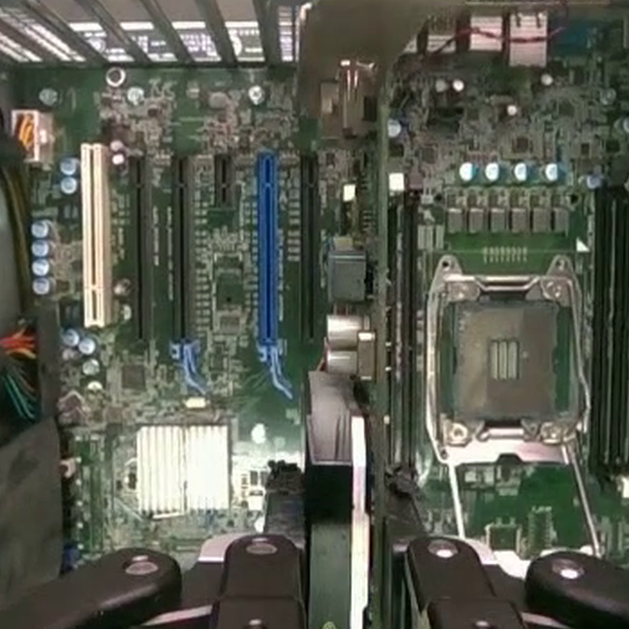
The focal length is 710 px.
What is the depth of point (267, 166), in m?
0.339
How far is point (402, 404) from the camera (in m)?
0.349
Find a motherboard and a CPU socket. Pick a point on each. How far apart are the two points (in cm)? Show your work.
Motherboard: pixel (211, 227), depth ≈ 34.5 cm
CPU socket: pixel (509, 391), depth ≈ 34.9 cm
Offset in the image plane ≈ 16.6 cm
Depth offset = 34.9 - 34.5 = 0.4 cm
Distance = √(offset in the image plane² + depth offset²) = √(16.6² + 0.4²) = 16.6 cm
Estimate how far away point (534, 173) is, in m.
0.344
